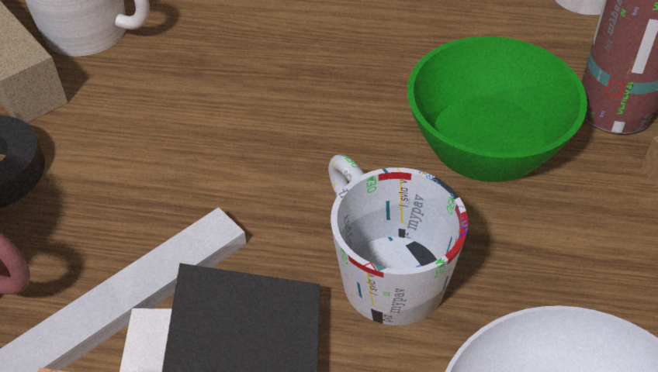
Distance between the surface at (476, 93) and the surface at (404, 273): 207 mm
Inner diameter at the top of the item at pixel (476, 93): 106 mm
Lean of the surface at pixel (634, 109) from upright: 0 deg
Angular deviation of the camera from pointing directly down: 41 deg
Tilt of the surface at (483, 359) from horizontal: 58 deg
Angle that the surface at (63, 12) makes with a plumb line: 2 deg
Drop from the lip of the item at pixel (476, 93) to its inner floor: 38 mm
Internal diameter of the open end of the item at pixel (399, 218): 66 mm
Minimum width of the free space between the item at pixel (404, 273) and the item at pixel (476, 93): 42 mm
